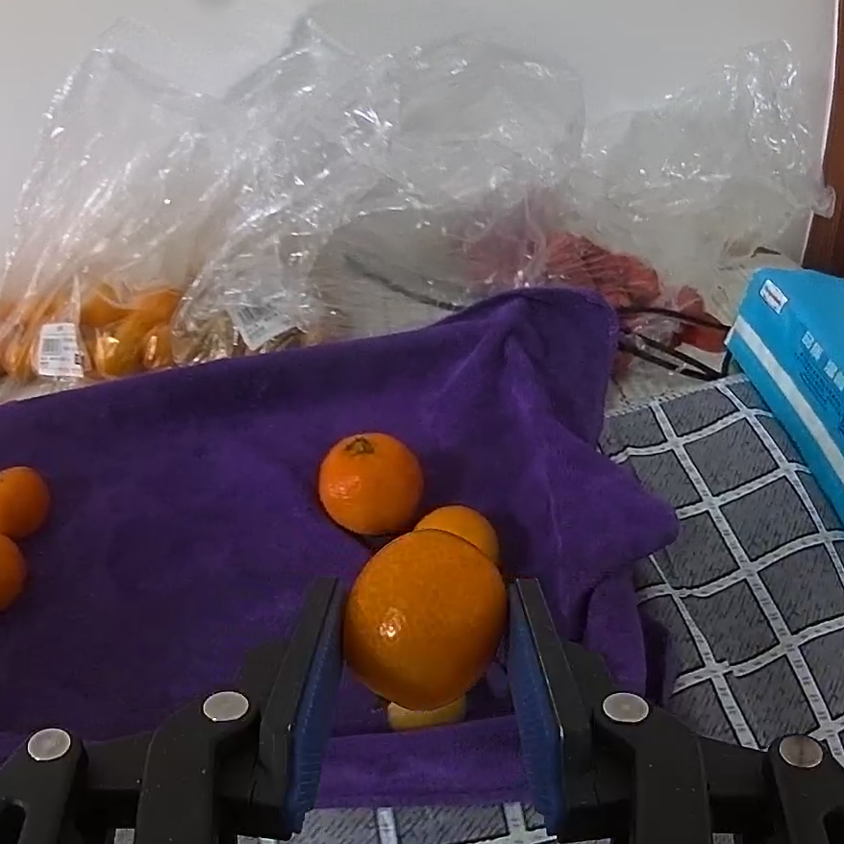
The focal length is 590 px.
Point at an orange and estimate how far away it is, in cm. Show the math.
Pixel: (427, 599)
Edge pixels: (357, 579), (490, 659)
Span in pixels = √((490 - 357)² + (659 - 579)²) = 155 px
Actual span ≈ 2.9 cm
Depth = focal length · actual span / span in pixels = 590 · 2.9 / 155 = 11.0 cm
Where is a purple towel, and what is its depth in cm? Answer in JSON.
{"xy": [186, 534], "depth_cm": 26.0}
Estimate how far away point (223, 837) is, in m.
0.052
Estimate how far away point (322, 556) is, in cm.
24.3
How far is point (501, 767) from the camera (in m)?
0.160
